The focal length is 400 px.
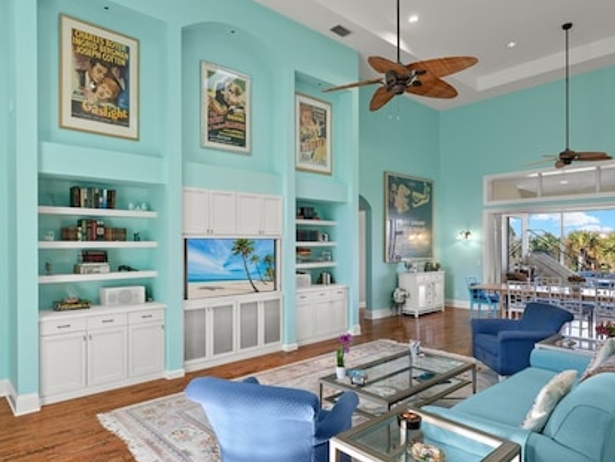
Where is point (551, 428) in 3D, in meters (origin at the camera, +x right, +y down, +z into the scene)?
(1.18, 0.96, 1.93)

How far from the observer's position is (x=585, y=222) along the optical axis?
9690 millimetres

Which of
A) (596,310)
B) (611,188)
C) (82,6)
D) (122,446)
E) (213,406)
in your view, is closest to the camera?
(213,406)

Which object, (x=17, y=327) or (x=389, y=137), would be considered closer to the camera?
(x=17, y=327)

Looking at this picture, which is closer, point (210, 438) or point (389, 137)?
point (210, 438)

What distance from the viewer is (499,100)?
31.1ft

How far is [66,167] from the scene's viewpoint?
4.01 m

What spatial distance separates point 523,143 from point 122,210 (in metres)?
8.47

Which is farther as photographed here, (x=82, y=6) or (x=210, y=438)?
(x=82, y=6)

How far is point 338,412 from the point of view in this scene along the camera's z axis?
2125 millimetres

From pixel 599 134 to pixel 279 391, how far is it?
29.2 feet

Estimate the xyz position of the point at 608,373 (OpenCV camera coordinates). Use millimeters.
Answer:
(1691, 807, 2258)

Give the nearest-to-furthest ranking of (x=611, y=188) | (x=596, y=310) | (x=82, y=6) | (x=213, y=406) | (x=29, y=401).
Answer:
(x=213, y=406)
(x=29, y=401)
(x=82, y=6)
(x=596, y=310)
(x=611, y=188)

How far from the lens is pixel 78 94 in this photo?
4.33 meters

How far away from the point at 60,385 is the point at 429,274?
7.26m

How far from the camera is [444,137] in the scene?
34.2ft

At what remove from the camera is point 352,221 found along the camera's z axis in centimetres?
684

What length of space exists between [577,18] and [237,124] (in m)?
5.77

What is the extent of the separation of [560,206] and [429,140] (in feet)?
10.8

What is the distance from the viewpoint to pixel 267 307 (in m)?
5.69

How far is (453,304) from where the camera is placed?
9.91 metres

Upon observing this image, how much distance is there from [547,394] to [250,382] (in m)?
1.62

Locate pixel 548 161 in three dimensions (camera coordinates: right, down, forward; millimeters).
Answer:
(4993, -1414, 8490)
